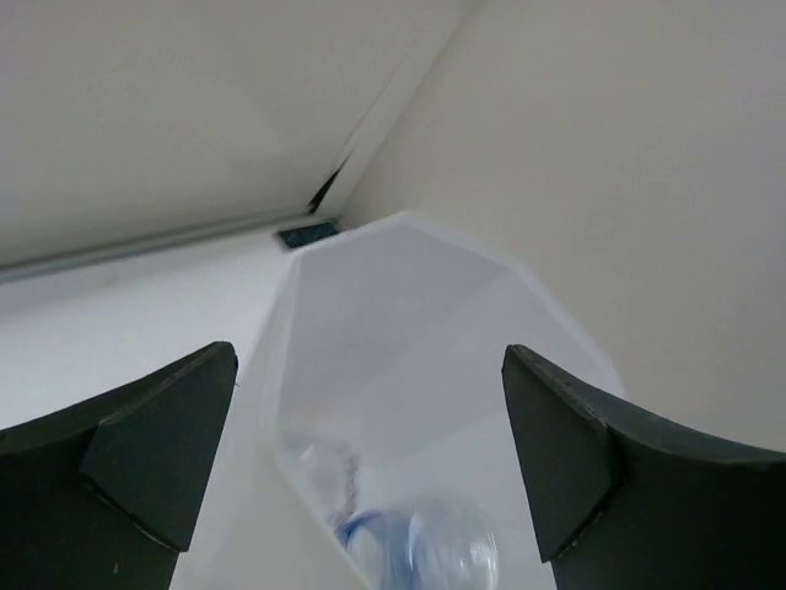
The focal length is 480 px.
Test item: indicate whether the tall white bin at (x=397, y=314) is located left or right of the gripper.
Right!
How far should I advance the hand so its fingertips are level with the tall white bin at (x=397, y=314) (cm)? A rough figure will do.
12 centimetres ahead.
